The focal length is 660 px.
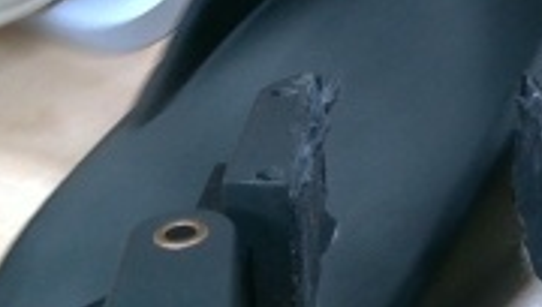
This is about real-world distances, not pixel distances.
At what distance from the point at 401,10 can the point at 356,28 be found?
13 mm

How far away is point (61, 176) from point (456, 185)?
116 millimetres

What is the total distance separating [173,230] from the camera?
0.075 meters

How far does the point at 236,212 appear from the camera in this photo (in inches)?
2.97

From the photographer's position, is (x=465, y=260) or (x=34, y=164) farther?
(x=34, y=164)

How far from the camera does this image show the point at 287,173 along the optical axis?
7.5cm

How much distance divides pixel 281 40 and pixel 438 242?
0.240 ft

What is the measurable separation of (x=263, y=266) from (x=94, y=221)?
97 mm

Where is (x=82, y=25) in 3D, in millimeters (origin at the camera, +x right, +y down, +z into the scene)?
(-56, -39, 204)

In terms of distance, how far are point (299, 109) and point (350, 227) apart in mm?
44

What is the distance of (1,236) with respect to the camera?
187 mm

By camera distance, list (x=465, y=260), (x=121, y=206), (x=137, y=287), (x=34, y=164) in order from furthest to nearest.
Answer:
(x=34, y=164) → (x=121, y=206) → (x=465, y=260) → (x=137, y=287)

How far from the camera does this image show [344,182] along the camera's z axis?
0.139m

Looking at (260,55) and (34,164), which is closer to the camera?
(260,55)

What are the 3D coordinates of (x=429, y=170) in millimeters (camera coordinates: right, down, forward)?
(32, 3, 130)

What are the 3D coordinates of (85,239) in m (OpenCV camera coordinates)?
(-0.042, 0.019, 0.162)

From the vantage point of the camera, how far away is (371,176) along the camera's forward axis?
136mm

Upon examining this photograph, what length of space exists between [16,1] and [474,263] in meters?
0.147

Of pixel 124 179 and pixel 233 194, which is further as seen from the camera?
pixel 124 179

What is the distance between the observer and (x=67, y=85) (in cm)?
20.9

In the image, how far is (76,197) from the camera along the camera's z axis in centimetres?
17.4

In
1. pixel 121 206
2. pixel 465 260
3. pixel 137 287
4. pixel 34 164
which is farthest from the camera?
pixel 34 164

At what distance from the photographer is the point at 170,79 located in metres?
0.177
